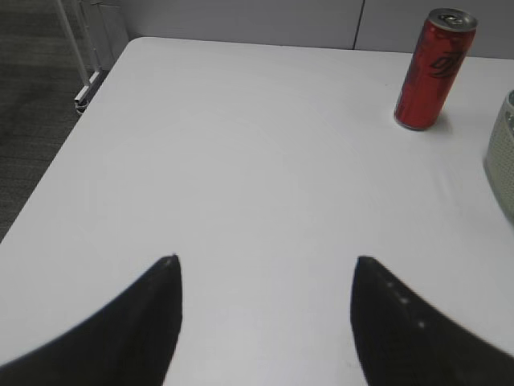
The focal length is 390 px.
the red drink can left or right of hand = right
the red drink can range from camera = 0.439 meters
